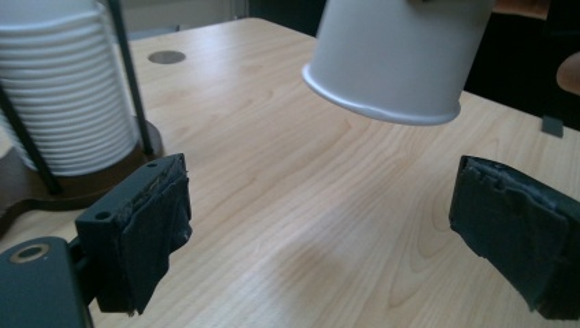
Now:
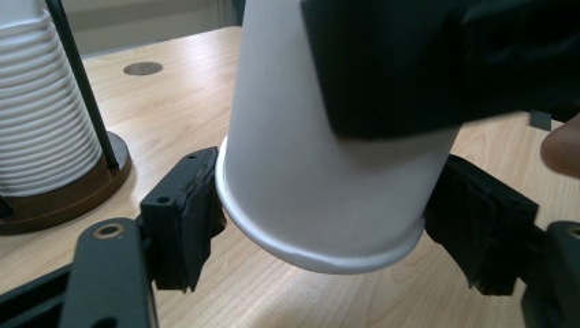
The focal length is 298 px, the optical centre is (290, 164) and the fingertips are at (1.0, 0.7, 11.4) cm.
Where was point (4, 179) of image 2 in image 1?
[55, 159]
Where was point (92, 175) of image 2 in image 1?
[130, 159]
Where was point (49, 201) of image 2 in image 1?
[94, 182]
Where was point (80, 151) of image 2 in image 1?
[120, 136]
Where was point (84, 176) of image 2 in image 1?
[122, 160]
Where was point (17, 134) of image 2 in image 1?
[68, 119]
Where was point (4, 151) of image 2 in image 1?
[58, 133]
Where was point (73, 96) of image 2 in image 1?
[119, 85]
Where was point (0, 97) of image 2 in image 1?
[57, 84]
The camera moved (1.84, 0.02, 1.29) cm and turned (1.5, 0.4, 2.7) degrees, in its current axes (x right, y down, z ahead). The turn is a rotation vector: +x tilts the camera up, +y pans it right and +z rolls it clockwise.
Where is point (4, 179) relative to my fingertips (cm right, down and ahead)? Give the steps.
Match in image 1: (55, 159)
Lens distortion: small
Corrected for the turn = (55, 159) rotated by (-1.5, -0.4, -2.7) degrees = (52, 178)
Shift in x = 52 − 4 = 48 px
Pixels from centre = 52 − 290 = -238 px
Depth = (focal length × move right − pixels from centre × move ahead) ÷ shift = (298 × 1.84 − (-238) × 1.29) ÷ 48 = (548.32 − (-307.02)) ÷ 48 = 855.34 ÷ 48 = 17.8 cm
Right of the camera = (x − centre x) × depth ÷ focal length = (4 − 290) × 17.8 ÷ 298 = -17.1 cm
Down from the camera = (y − centre y) × depth ÷ focal length = (179 − 164) × 17.8 ÷ 298 = 0.9 cm
Offset = (right, down, depth) − fingertips = (-17.1, 0.9, 17.8) − (1.0, 0.7, 11.4) = (-18.1, 0.2, 6.4) cm
If I closed now, would that point be between the fingertips? no
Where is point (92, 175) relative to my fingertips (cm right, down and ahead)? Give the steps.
Match in image 1: (130, 159)
Lens distortion: small
Corrected for the turn = (130, 159) rotated by (-1.5, -0.4, -2.7) degrees = (127, 174)
Shift in x = 127 − 92 = 35 px
Pixels from centre = 127 − 290 = -163 px
Depth = (focal length × move right − pixels from centre × move ahead) ÷ shift = (298 × 1.84 − (-163) × 1.29) ÷ 35 = (548.32 − (-210.27)) ÷ 35 = 758.59 ÷ 35 = 21.7 cm
Right of the camera ≈ -14.6 cm
Down from the camera ≈ 0.8 cm
Offset = (right, down, depth) − fingertips = (-14.6, 0.8, 21.7) − (1.0, 0.7, 11.4) = (-15.6, 0.1, 10.3) cm
If I closed now, would that point be between the fingertips? no
